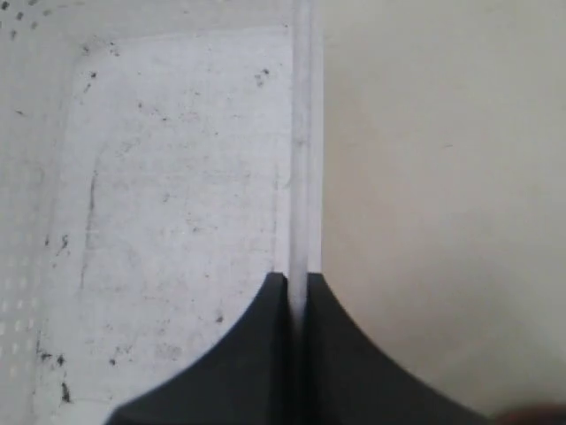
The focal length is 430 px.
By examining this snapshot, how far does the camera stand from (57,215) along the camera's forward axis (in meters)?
0.207

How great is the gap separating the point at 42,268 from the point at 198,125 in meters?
0.097

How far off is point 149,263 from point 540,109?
0.237 meters

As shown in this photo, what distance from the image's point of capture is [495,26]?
0.865 ft

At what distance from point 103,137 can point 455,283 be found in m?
0.202

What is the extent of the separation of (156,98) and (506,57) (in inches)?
8.03

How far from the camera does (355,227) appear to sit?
0.248 m

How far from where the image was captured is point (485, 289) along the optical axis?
24.8 centimetres

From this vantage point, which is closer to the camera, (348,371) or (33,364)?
(348,371)

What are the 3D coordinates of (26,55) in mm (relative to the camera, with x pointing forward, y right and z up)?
(197, -115, 63)

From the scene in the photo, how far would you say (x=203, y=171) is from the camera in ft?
0.643

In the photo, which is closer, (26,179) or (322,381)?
(322,381)

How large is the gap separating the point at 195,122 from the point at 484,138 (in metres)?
0.168

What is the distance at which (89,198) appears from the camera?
205 mm

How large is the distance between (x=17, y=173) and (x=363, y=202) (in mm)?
173

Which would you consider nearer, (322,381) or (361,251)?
(322,381)

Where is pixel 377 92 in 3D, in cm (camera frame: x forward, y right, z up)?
(25.6, 5.6, 6.0)

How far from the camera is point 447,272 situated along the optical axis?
0.815 ft

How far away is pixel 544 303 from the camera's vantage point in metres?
0.248

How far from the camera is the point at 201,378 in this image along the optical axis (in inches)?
2.60

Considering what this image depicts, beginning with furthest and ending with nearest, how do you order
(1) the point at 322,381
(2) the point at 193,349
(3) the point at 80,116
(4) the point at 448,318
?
(4) the point at 448,318, (3) the point at 80,116, (2) the point at 193,349, (1) the point at 322,381

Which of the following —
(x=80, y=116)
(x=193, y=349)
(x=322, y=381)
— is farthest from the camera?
(x=80, y=116)

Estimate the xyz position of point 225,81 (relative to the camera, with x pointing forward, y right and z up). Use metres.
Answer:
(0.201, -0.026, 0.052)
